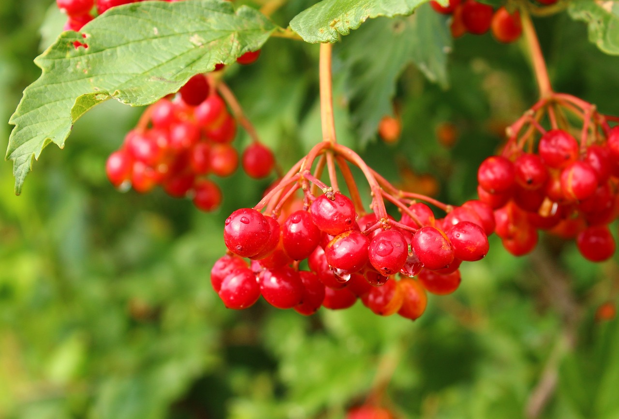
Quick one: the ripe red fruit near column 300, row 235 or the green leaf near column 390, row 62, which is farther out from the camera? The green leaf.
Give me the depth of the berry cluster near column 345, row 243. The camera is 149 mm from the berry cluster near column 345, row 243.
